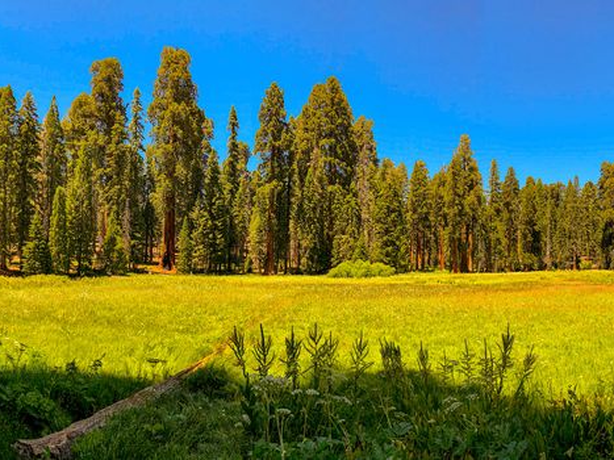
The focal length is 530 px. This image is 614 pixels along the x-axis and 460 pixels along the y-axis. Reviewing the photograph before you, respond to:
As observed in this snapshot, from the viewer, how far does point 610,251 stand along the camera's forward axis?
251ft

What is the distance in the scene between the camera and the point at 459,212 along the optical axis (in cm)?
6673

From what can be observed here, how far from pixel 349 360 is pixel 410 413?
501 cm

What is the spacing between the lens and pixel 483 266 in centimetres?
7812

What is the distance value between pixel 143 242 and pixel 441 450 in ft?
197

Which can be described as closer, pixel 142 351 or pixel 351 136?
pixel 142 351

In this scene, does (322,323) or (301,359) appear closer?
(301,359)

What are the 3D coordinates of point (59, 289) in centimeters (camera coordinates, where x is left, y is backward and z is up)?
(1146, -2550, -279)

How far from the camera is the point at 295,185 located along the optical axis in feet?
177

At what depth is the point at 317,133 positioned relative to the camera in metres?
53.8

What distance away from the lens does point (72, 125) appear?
53551mm

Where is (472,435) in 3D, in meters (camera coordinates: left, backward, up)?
(-1.43, -4.42, -1.77)

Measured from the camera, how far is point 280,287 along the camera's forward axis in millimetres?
30922

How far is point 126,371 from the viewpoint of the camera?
32.7ft

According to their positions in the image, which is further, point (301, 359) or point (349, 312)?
point (349, 312)

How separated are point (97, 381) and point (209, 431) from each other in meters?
3.05

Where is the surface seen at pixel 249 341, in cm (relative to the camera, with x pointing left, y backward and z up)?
(142, -1341, -280)

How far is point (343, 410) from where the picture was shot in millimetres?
6304

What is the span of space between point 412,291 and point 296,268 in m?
29.9

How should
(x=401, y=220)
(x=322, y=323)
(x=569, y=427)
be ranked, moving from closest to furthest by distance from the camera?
(x=569, y=427), (x=322, y=323), (x=401, y=220)

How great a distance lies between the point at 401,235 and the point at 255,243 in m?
17.9

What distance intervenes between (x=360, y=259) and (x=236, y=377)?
4190 cm

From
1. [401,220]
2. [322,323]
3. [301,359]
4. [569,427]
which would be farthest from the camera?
[401,220]
